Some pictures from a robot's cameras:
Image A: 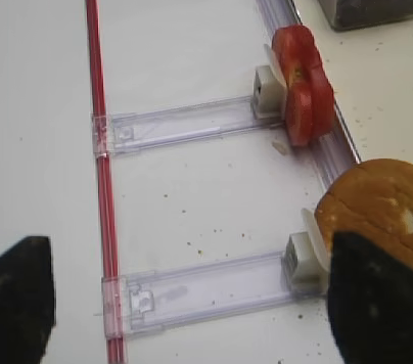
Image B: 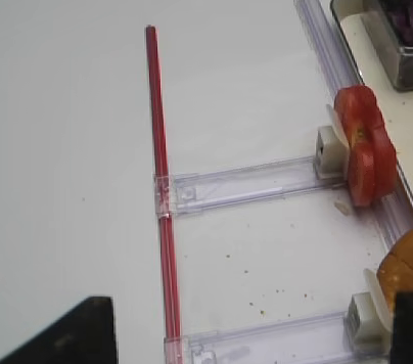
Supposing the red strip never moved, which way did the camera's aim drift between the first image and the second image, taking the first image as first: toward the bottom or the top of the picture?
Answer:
The top.
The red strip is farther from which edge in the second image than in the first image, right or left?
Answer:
Left.
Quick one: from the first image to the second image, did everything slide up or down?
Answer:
Down.
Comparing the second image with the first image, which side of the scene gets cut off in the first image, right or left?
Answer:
Left.
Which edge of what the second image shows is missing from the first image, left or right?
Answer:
Left.
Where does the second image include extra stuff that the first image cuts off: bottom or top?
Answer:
Top.
